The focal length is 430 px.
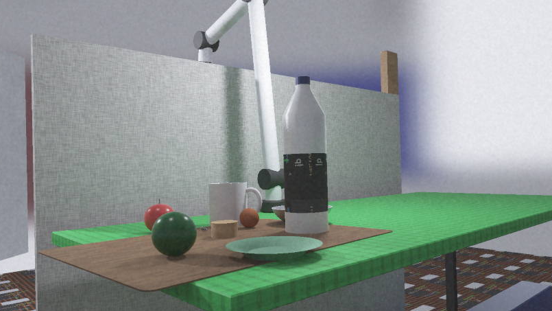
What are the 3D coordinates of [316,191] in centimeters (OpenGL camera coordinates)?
(7.9, -6.9, -82.3)

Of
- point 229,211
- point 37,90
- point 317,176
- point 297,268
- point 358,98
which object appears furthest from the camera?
point 358,98

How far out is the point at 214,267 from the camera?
560 mm

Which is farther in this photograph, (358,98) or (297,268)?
(358,98)

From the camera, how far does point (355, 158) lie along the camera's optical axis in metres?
1.848

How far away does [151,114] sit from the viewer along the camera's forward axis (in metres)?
1.247

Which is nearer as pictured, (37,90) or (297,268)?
(297,268)

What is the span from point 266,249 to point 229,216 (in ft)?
1.026

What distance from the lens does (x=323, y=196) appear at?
833 mm

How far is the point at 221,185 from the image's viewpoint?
95.2 cm

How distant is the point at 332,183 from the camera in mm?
1743

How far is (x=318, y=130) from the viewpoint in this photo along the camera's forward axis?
83.1 cm

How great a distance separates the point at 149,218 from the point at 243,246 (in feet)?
0.993

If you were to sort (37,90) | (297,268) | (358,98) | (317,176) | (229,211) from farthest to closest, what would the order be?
1. (358,98)
2. (37,90)
3. (229,211)
4. (317,176)
5. (297,268)

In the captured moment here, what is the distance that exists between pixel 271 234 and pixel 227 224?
0.090 meters

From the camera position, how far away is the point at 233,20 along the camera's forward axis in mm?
1407

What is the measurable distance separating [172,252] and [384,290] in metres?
1.559

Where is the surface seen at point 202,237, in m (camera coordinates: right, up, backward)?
(-0.140, -0.156, -0.816)

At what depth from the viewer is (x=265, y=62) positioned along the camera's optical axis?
1.295 meters

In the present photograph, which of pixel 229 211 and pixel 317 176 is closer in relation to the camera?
pixel 317 176

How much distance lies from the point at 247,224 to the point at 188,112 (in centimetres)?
54.4

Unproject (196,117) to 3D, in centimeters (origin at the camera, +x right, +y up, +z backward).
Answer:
(-24.9, 12.0, -134.3)

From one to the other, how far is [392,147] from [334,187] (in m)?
0.457
